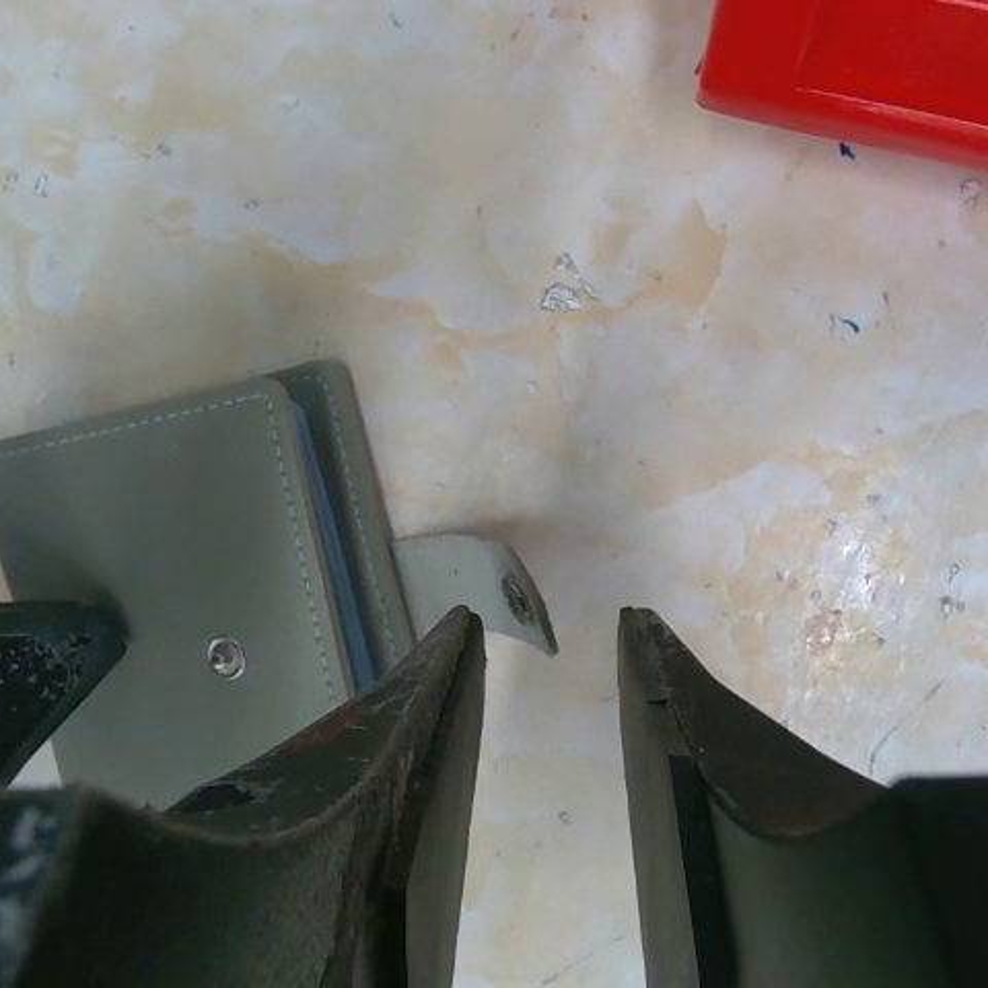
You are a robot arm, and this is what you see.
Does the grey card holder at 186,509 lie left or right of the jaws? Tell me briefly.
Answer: Relative to the gripper, the grey card holder at 186,509 is on the left.
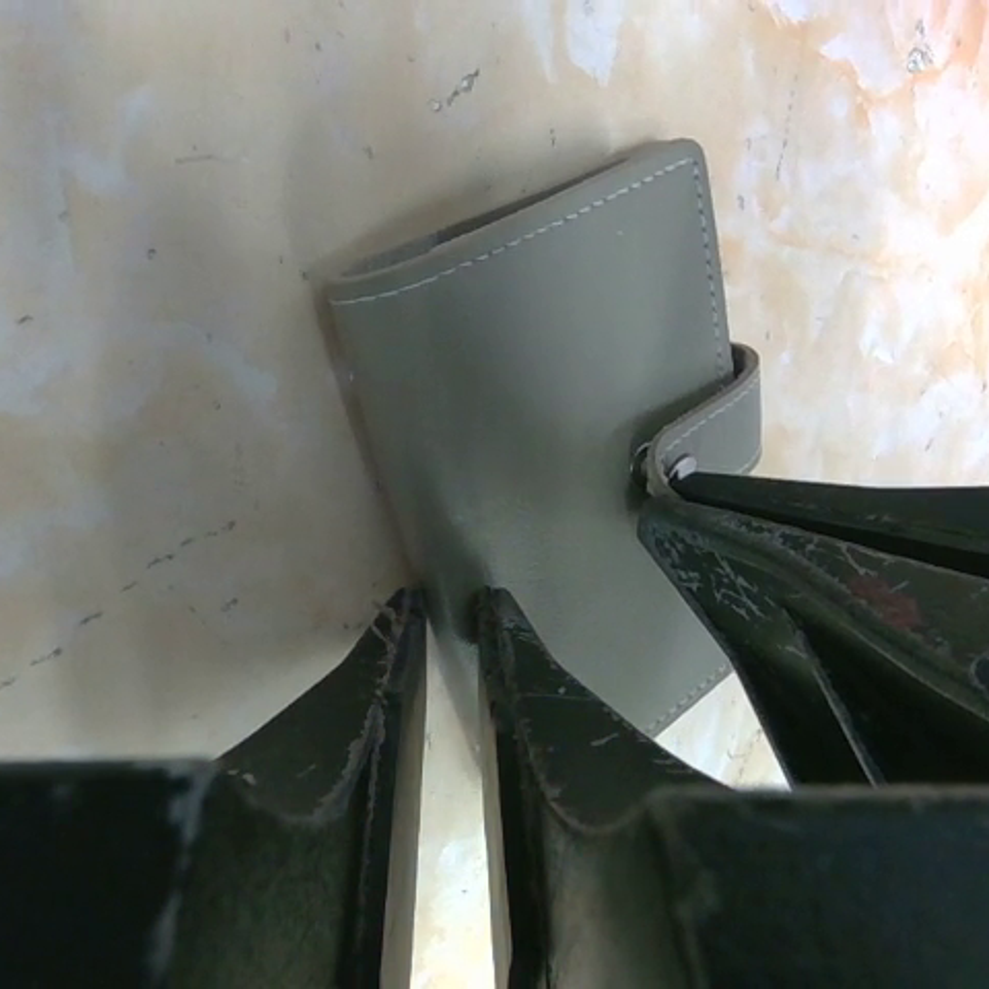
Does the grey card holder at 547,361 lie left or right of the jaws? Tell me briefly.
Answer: Relative to the gripper, the grey card holder at 547,361 is on the right.
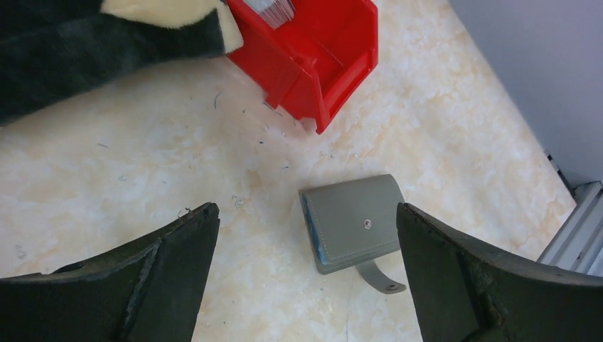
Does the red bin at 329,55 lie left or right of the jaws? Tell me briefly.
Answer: Relative to the gripper, the red bin at 329,55 is on the right.
